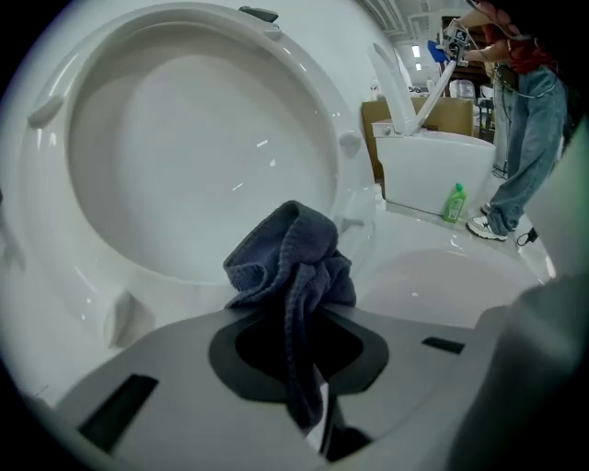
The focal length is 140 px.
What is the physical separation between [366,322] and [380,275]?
0.084 metres

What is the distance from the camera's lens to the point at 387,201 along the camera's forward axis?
32.47 inches

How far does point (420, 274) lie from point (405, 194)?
2.754 ft

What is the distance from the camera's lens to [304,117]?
154 mm

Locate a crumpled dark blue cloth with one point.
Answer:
(289,261)

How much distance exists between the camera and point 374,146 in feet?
3.086

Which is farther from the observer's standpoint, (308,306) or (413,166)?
(413,166)

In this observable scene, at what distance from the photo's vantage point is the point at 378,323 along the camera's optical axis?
6.1 cm

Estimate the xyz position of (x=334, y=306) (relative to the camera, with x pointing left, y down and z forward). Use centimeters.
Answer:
(-2.9, 5.2, 8.8)

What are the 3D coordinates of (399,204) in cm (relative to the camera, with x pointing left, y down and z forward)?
(-69.4, -18.2, 76.8)

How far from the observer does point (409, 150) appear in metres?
0.524

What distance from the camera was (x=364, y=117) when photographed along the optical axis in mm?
824

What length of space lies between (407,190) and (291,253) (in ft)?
3.072

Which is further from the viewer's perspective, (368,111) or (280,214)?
(368,111)

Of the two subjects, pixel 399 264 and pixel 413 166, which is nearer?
pixel 399 264

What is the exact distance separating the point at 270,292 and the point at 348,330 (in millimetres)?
51

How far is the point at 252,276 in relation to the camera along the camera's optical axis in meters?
0.086

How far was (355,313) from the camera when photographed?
76 millimetres
